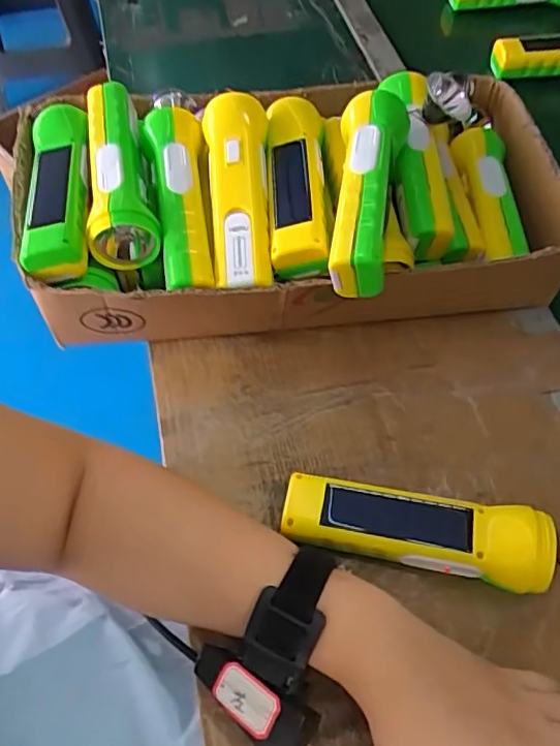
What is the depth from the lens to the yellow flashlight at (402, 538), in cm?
37.2
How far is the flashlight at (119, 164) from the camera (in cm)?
45.8
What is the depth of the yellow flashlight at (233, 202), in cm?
44.9
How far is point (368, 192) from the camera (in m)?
0.40
